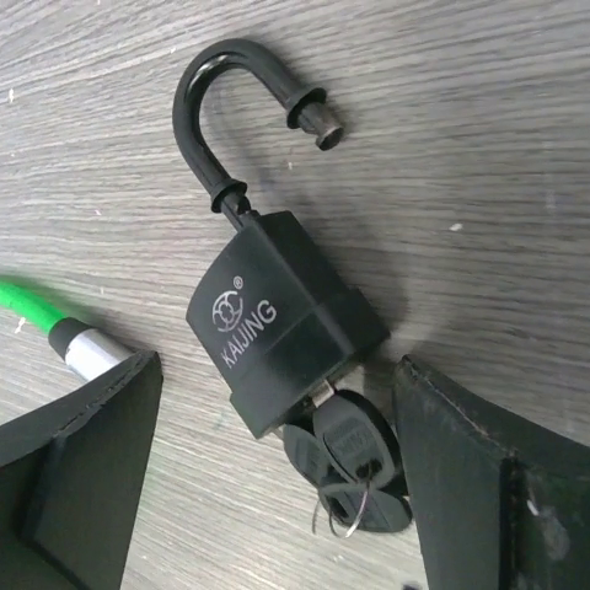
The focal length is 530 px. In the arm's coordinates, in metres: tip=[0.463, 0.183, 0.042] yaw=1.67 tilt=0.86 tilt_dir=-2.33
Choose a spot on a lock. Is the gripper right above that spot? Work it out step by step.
Lock: at (284, 325)
Spot straight below the gripper: (272, 365)
Gap right in the picture ≈ 0.005 m
Gap up in the picture ≈ 0.014 m
Picture right, in the arm's axes = (cos(yaw), sin(yaw)) = (cos(1.67), sin(1.67)) = (-0.099, 0.995)
Picture up, in the arm's axes = (-sin(yaw), cos(yaw)) = (-0.995, -0.099)
Move = gap right · picture right + gap up · picture up = 0.005 · (-0.099, 0.995) + 0.014 · (-0.995, -0.099) = (-0.014, 0.004) m
Target = tip + move = (0.463, 0.183) + (-0.014, 0.004) = (0.449, 0.187) m
Distance to move = √((-0.014)² + 0.004²) = 0.015 m
Lined up (within 0.02 m)? 0.015 < 0.02, so yes
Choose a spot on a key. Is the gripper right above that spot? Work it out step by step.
Key: at (353, 430)
Spot straight below the gripper: (272, 365)
Gap right in the picture ≈ 0.023 m
Gap up in the picture ≈ -0.015 m
Picture right, in the arm's axes = (cos(yaw), sin(yaw)) = (cos(1.67), sin(1.67)) = (-0.099, 0.995)
Picture up, in the arm's axes = (-sin(yaw), cos(yaw)) = (-0.995, -0.099)
Move = gap right · picture right + gap up · picture up = 0.023 · (-0.099, 0.995) + (-0.015) · (-0.995, -0.099) = (0.013, 0.024) m
Target = tip + move = (0.463, 0.183) + (0.013, 0.024) = (0.476, 0.207) m
Distance to move = √(0.013² + 0.024²) = 0.027 m
Lined up (within 0.02 m)? 0.027 ≥ 0.02, so no
